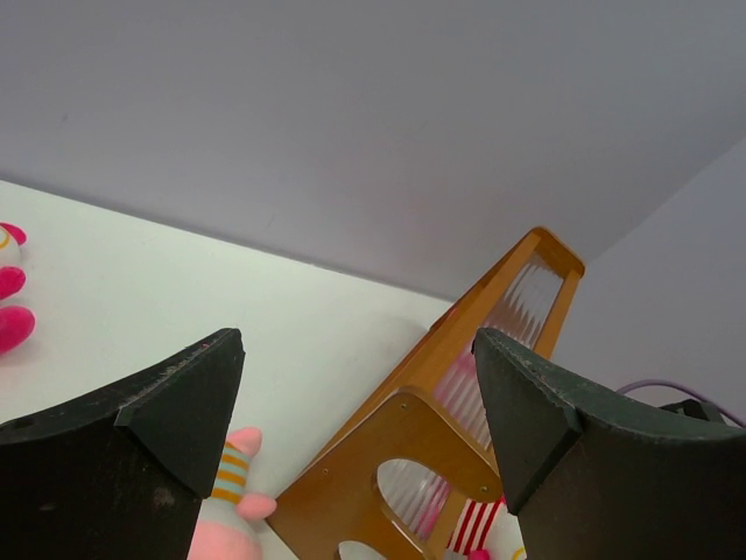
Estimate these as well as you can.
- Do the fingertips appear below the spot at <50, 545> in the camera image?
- No
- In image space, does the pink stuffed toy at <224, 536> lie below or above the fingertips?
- Below
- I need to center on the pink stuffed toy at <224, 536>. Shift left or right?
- Left
